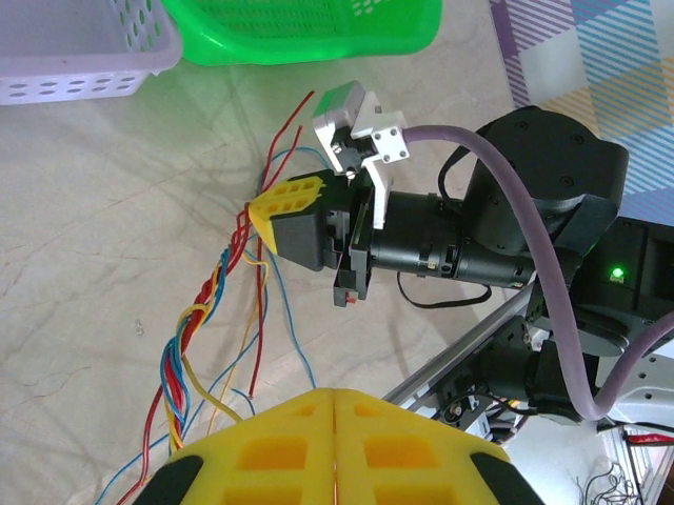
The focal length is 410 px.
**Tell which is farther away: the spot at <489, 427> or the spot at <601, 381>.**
spot at <489, 427>

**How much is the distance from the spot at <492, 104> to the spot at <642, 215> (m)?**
0.288

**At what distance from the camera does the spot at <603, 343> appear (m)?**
0.236

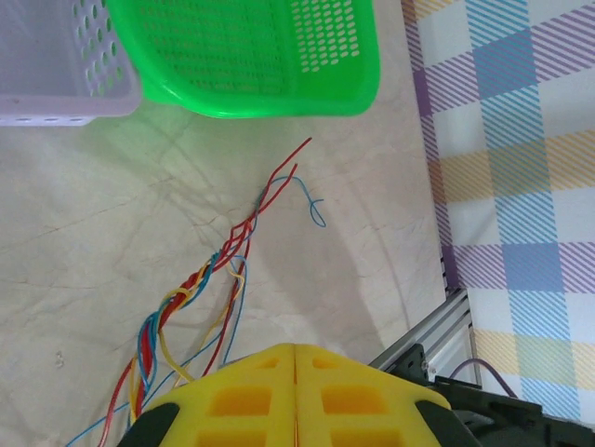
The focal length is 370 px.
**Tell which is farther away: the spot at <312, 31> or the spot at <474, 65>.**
spot at <474, 65>

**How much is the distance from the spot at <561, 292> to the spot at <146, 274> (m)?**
0.667

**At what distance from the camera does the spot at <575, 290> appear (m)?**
0.604

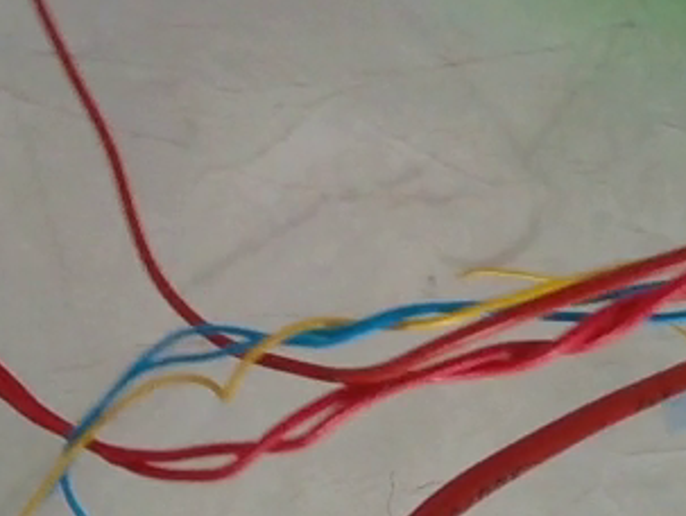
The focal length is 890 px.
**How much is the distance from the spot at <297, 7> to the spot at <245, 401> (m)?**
0.143

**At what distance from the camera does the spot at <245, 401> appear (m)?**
0.301

